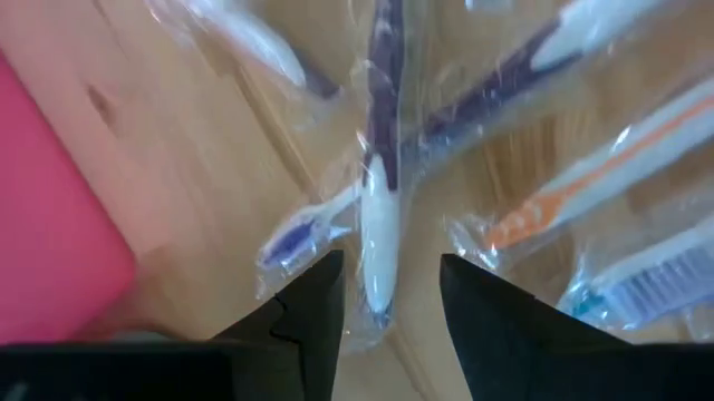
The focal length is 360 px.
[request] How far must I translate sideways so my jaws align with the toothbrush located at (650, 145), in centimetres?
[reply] right: 7.1 cm
